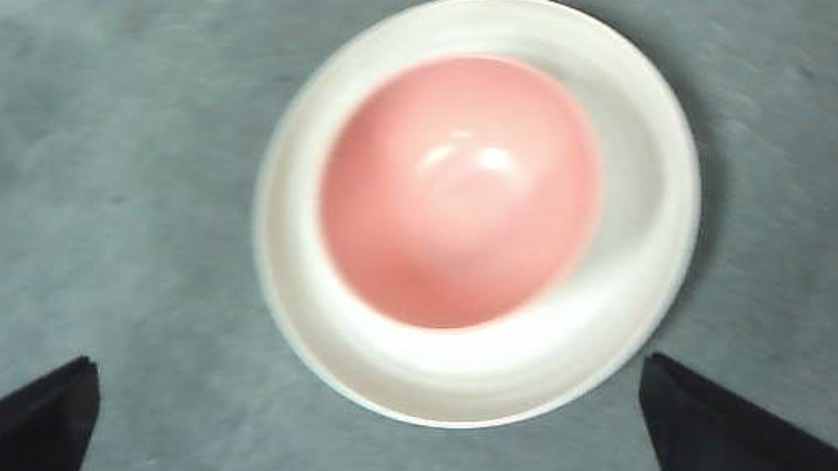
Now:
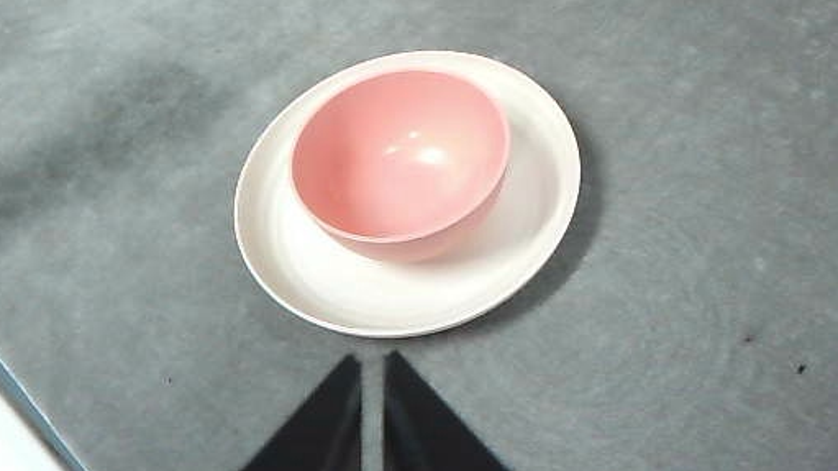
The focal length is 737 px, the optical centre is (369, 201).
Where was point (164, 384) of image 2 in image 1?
hidden
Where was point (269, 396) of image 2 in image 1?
[185, 364]
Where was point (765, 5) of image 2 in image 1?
out of view
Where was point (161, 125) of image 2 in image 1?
[8, 95]
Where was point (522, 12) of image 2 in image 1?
out of view
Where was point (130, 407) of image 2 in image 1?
hidden
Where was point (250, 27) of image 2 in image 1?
out of view
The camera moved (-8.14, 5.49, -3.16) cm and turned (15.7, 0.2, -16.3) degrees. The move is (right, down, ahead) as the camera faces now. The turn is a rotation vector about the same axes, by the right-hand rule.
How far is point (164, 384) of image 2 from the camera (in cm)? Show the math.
Match in image 1: hidden, so can't triangulate
Estimated depth ≈ 40.8 cm
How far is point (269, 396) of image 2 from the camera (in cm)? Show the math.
Match in image 1: (185, 364)
Lens distortion: small
Corrected for the turn = (185, 364) rotated by (-15.7, -0.2, 16.3) degrees = (92, 525)
Parallax in x = 92 - 269 = -177 px
Pixels from centre = 92 - 369 = -277 px
Depth = (focal length · move right - pixels from centre · move ahead) / parallax = (737 · (-8.14) - (-277) · (-3.16)) / (-177) = (-5999.18 - 875.32) / (-177) = -6874.5 / (-177) = 38.8 cm
